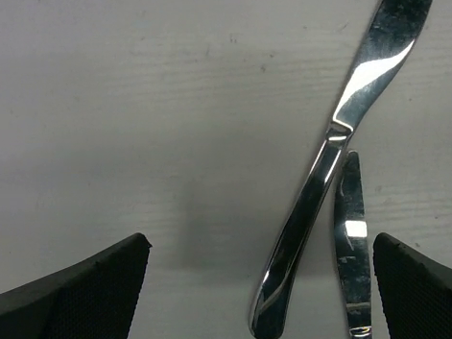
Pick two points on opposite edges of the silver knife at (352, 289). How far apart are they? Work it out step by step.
True size ≈ 1.4 cm
Opposite edges: (342, 290), (370, 288)
Apparent size = √((370 − 342)² + (290 − 288)²) = 28 px
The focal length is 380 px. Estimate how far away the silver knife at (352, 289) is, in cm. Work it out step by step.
Depth = focal length × true size / apparent size = 380 × 1.4 / 28 = 19.0 cm
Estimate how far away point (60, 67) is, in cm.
16.7
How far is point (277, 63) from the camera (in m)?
0.168
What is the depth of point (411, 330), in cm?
10.8
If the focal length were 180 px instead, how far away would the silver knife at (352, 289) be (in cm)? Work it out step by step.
Depth = focal length × true size / apparent size = 180 × 1.4 / 28 = 9.0 cm
